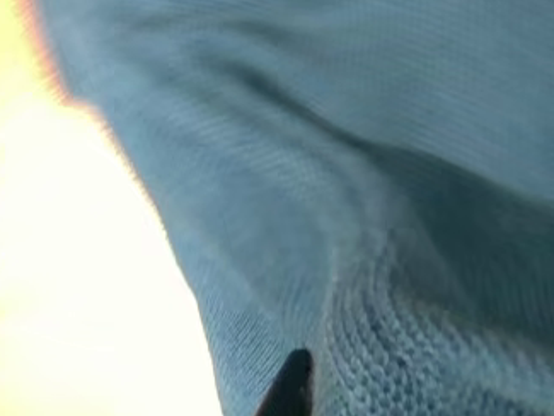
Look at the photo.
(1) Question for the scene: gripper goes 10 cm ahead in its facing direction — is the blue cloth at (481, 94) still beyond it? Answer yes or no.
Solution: no
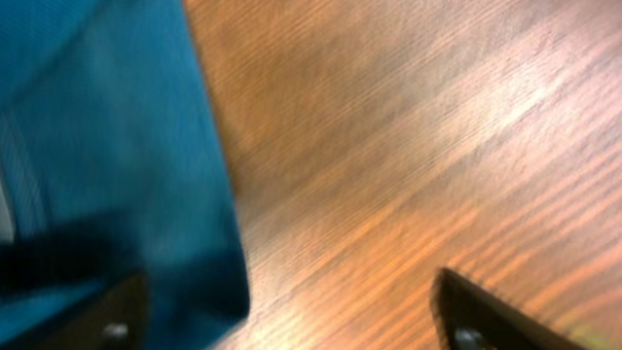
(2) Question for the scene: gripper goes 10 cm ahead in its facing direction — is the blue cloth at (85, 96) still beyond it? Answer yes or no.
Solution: no
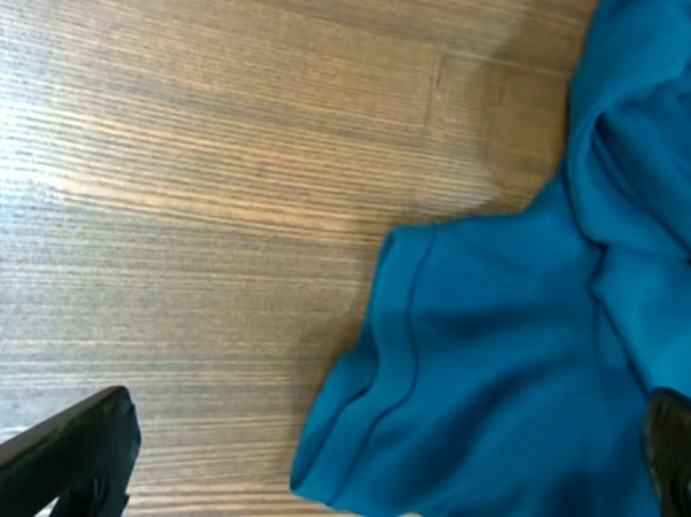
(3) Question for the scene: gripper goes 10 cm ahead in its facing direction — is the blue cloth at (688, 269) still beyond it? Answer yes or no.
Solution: yes
